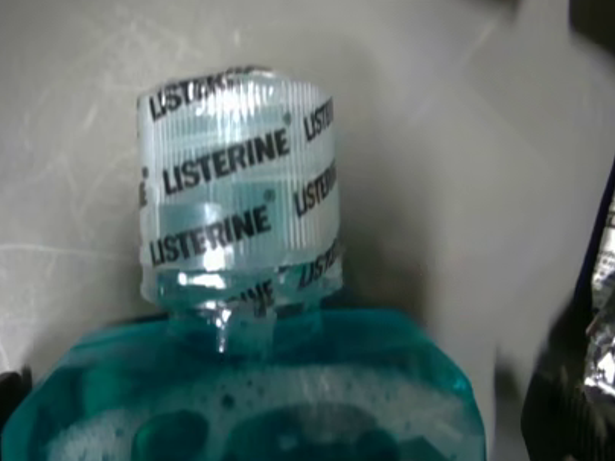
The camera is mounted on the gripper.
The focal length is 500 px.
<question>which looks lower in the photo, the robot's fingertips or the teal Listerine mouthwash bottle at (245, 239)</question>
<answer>The robot's fingertips.</answer>
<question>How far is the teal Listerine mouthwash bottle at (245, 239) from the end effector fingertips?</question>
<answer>Roughly 38 millimeters.</answer>
